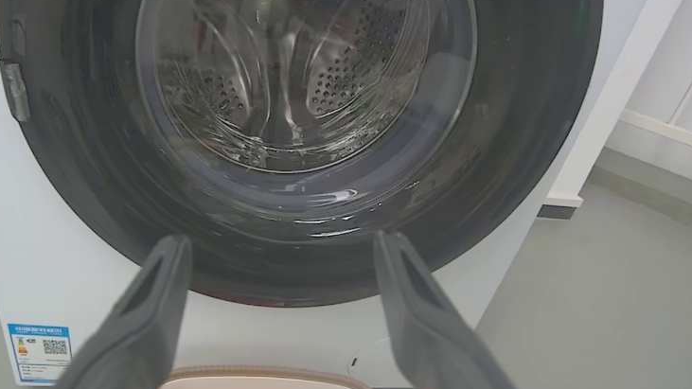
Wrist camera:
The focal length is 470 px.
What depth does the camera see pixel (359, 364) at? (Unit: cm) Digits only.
64
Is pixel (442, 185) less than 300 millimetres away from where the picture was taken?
no
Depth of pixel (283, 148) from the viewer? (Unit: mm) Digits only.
498
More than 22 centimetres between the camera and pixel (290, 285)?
yes
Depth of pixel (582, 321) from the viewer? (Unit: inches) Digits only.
39
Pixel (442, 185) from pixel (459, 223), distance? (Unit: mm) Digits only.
45
